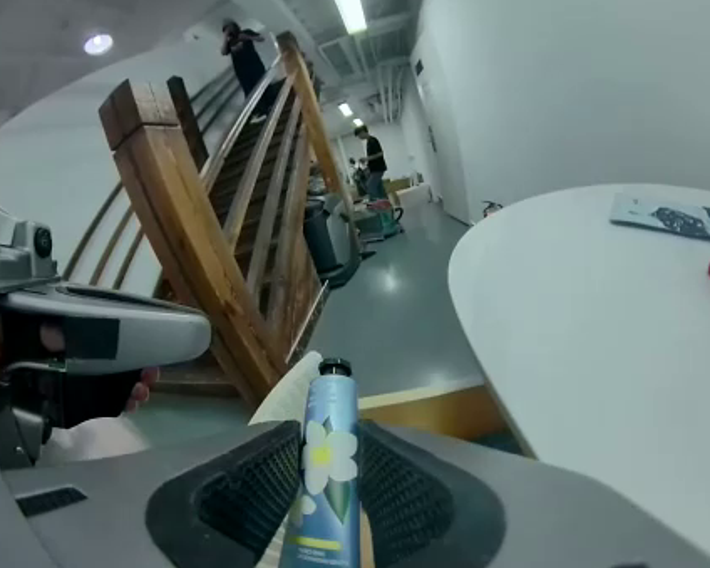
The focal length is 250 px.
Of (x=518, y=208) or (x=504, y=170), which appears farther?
(x=504, y=170)

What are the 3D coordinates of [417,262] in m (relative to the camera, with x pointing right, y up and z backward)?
(0.567, 0.197, -2.270)

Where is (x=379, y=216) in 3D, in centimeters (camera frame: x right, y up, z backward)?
(29.5, 80.0, -299.5)

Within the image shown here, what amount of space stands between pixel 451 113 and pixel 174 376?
119.65 inches

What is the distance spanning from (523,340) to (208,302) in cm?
77.1

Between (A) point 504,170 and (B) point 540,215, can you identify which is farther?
(A) point 504,170

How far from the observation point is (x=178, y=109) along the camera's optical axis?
2.25 m

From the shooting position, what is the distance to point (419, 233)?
3.01 meters

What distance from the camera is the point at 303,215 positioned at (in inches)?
75.39

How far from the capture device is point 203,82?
266.1 cm

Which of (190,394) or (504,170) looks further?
(504,170)

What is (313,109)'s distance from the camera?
2200 mm

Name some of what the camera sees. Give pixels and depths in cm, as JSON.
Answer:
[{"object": "black cap", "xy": [335, 367], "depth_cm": 12.0}]

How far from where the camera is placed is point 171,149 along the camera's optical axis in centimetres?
55.7

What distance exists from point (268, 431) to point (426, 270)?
208.9 cm

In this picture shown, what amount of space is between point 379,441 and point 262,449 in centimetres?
4.2

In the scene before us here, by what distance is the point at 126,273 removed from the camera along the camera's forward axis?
60.40 inches

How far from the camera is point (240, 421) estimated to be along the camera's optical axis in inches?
40.62
